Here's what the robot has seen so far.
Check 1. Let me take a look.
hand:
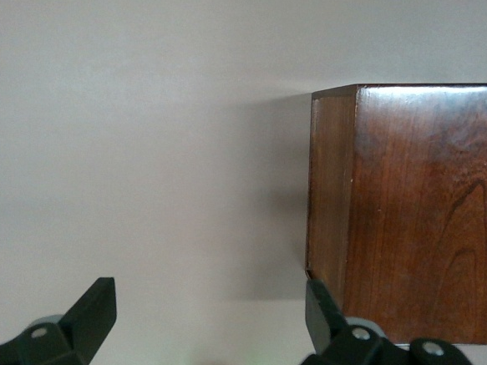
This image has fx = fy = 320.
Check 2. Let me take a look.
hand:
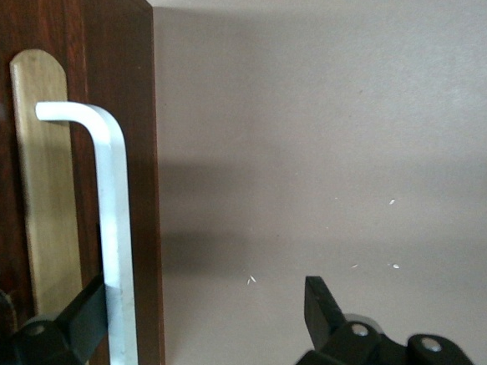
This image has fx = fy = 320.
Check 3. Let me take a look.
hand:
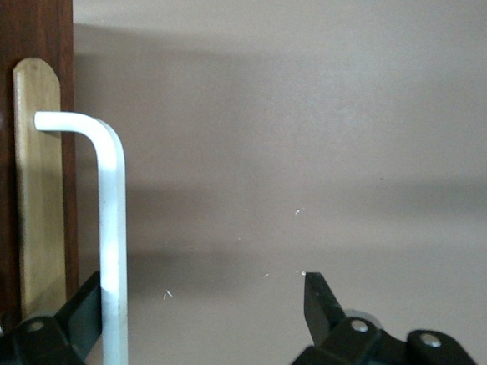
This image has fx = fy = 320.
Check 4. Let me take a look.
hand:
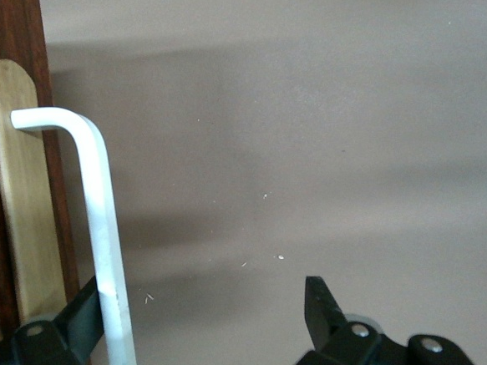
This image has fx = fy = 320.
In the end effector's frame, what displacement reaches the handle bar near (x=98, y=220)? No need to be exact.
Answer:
Left: 4 cm, then up: 5 cm, then back: 4 cm.
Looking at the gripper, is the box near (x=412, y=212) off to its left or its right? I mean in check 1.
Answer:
Right.
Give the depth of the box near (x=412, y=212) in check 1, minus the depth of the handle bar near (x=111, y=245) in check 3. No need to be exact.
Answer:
27 cm.
